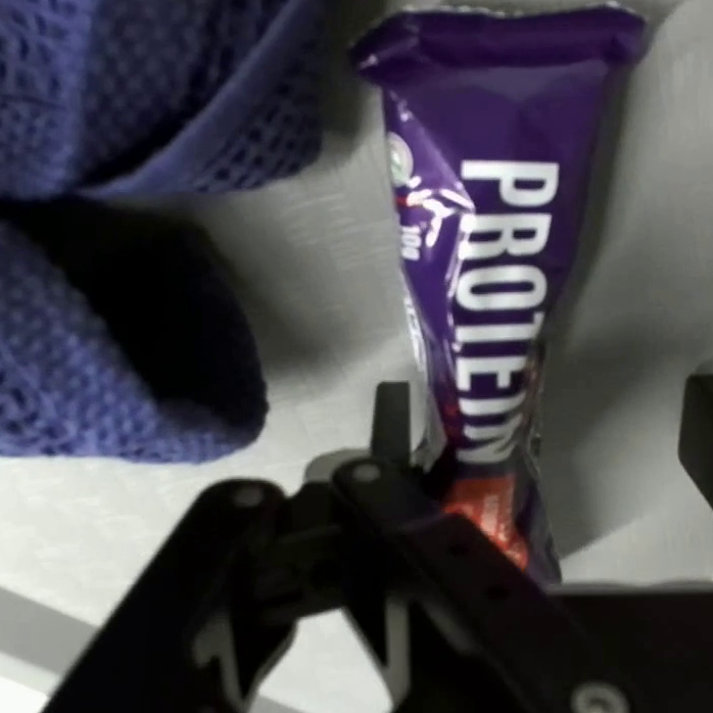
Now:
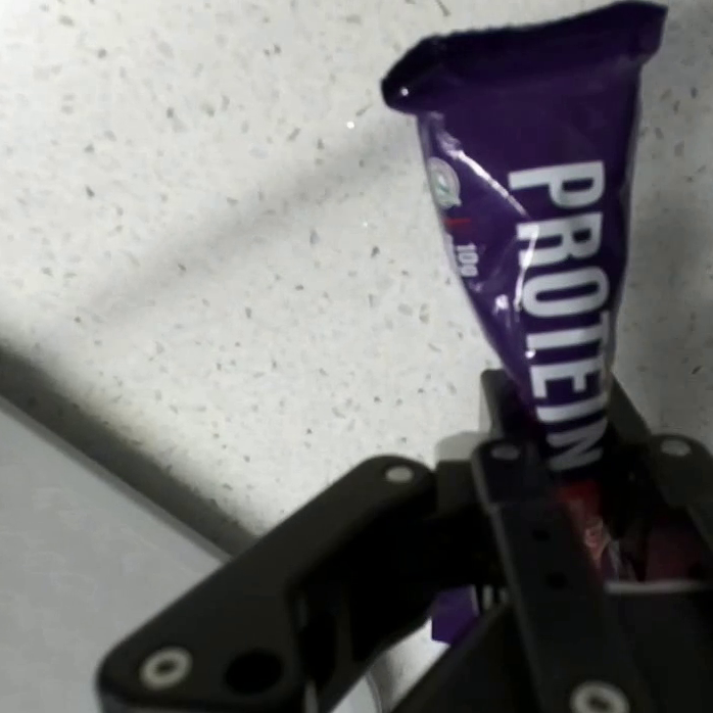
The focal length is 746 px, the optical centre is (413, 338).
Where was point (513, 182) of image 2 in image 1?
moved
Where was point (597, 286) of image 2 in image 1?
moved
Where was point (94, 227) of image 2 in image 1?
out of view
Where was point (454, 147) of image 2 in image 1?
moved
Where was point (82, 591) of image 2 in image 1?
[670, 11]
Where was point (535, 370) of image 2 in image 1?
moved
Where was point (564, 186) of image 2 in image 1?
moved
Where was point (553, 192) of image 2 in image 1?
moved
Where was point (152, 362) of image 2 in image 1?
out of view
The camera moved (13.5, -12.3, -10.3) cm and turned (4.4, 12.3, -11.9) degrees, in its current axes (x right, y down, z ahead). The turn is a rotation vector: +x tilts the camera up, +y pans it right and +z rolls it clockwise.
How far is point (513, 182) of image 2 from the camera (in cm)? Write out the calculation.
Match in image 1: it moved, so can't triangulate
Depth ≈ 11.5 cm
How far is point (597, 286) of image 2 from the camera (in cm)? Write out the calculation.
Match in image 1: it moved, so can't triangulate
Depth ≈ 12.4 cm
